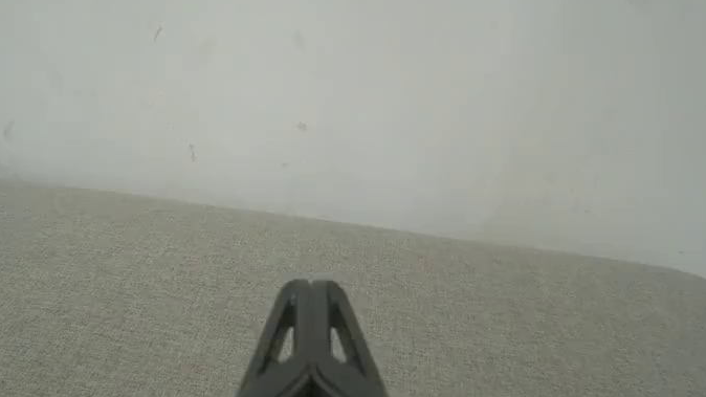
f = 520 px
Depth estimate for the surface at (495, 87), please. Use m.
0.523m from the camera.
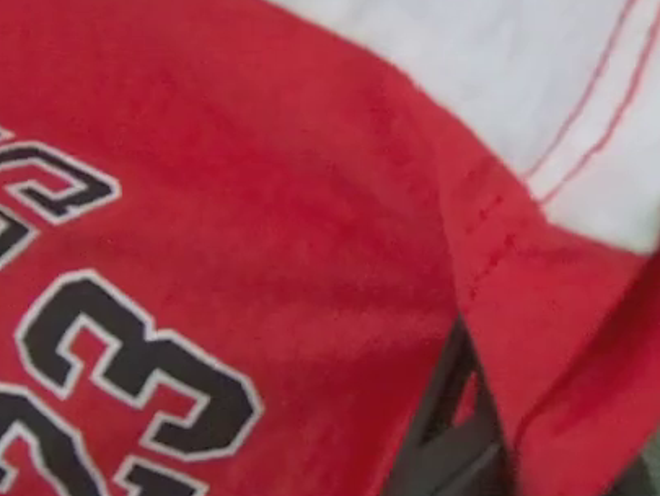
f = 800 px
Depth estimate for the surface at (137, 22), please. Use m.
0.145m from the camera.
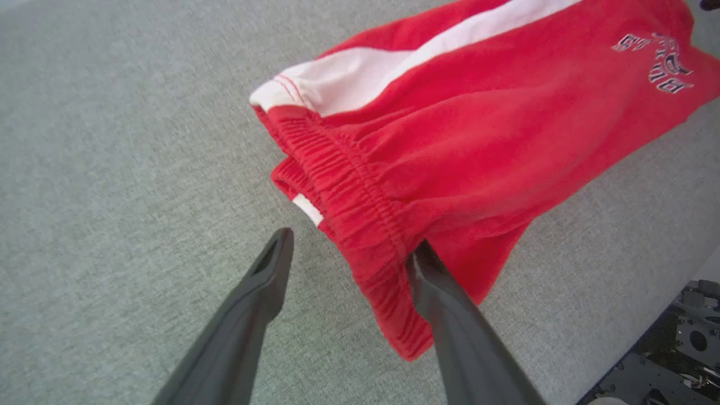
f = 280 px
Depth estimate for the surface at (651, 211), please. Use m.
0.163m from the camera.
